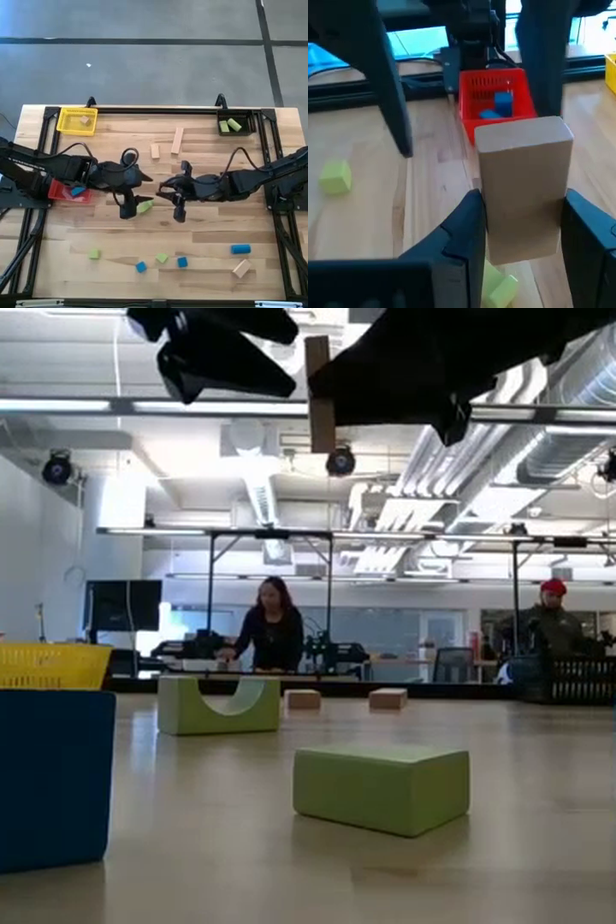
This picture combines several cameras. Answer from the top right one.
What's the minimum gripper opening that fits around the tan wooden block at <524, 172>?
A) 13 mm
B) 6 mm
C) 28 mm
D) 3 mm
C
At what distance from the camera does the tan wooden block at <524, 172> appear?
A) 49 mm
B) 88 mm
B
